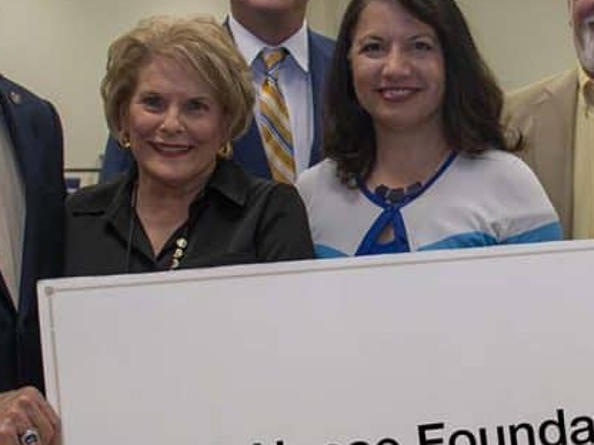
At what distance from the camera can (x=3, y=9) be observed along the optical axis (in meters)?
13.9

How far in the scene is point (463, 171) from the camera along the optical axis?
2.22m

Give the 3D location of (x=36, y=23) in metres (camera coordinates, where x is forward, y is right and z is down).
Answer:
(14.36, -3.02, -2.32)

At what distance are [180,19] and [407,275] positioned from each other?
655mm

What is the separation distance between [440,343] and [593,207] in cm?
79

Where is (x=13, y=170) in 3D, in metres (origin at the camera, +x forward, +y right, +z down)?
(2.11, -0.48, -0.09)

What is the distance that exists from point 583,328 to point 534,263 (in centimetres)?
14

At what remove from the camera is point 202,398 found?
184cm

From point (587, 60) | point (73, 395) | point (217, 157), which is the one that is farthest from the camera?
point (587, 60)

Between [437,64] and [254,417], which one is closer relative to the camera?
[254,417]

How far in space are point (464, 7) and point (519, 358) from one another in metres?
0.81

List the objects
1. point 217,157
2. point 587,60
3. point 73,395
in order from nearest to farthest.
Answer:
1. point 73,395
2. point 217,157
3. point 587,60

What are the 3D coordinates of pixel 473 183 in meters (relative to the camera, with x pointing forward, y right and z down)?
(2.20, 0.33, -0.07)

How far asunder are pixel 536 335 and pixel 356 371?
301 millimetres

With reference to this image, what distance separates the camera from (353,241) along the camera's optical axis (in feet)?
7.26

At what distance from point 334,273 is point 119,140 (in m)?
0.58

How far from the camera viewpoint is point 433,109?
2.22 m

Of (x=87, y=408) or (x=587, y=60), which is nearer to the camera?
(x=87, y=408)

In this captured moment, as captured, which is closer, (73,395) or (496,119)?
(73,395)

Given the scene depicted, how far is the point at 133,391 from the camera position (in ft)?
5.99

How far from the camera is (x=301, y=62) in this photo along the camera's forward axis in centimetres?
280

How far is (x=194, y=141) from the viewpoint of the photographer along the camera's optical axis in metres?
2.06

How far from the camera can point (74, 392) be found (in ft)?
5.95
